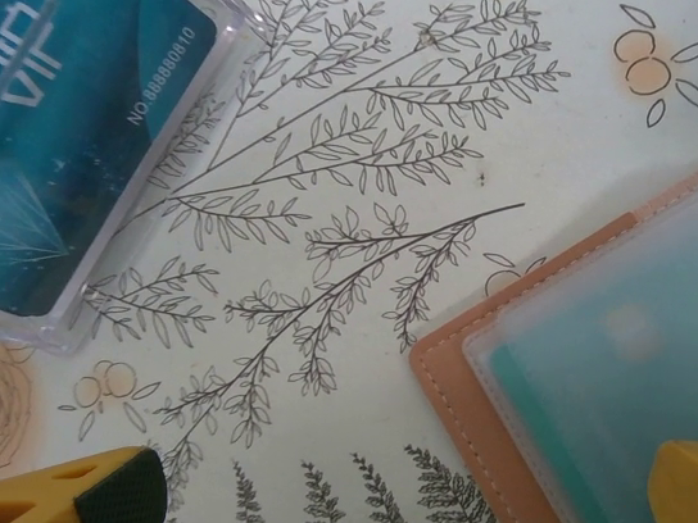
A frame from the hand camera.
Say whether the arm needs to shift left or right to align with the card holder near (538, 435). right
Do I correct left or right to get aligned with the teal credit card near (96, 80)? left
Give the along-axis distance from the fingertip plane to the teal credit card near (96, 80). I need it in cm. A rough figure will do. 6cm
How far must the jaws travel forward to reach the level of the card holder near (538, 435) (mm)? 11mm
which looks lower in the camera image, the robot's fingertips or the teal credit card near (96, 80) the robot's fingertips
